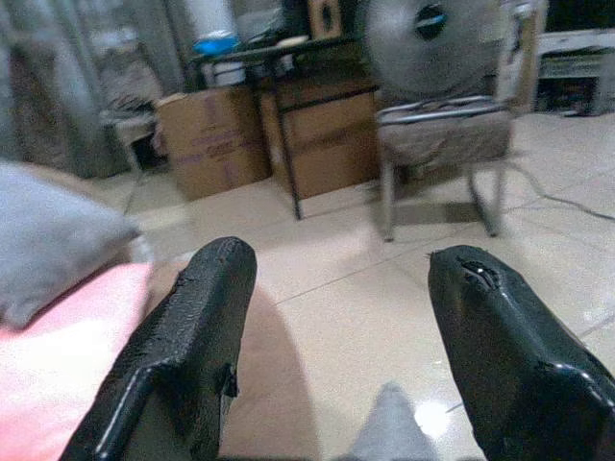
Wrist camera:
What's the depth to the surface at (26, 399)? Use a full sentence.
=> Looking through the camera, the surface at (26, 399) is about 32.6 centimetres away.
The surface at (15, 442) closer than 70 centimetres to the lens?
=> yes
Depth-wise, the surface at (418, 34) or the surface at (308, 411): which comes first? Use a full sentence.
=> Looking at the surface at (418, 34) and the surface at (308, 411), what sits nearer the lens is the surface at (308, 411).
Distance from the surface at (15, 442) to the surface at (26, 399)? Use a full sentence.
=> Between the surface at (26, 399) and the surface at (15, 442), the distance is 4.1 centimetres.
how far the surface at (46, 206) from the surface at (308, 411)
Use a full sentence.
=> The distance of the surface at (46, 206) from the surface at (308, 411) is about 42.3 centimetres.
